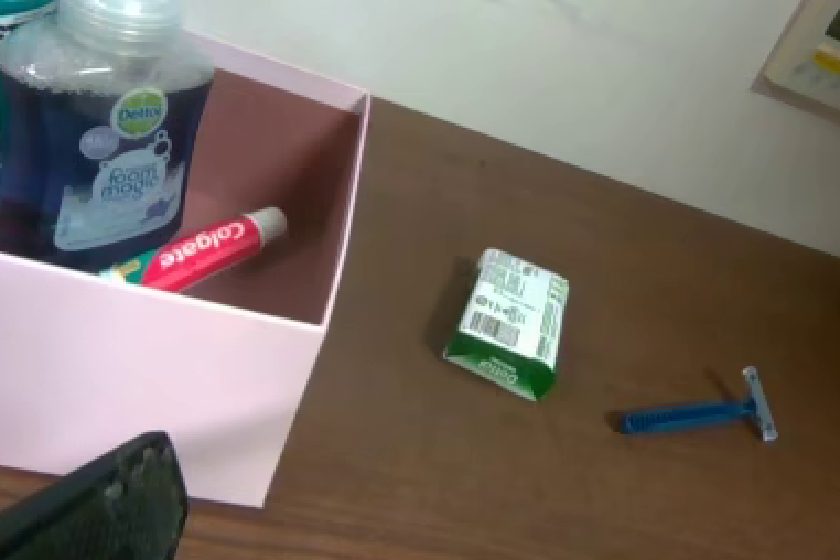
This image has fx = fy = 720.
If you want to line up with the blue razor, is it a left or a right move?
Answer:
right
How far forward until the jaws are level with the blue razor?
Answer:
25.7 centimetres
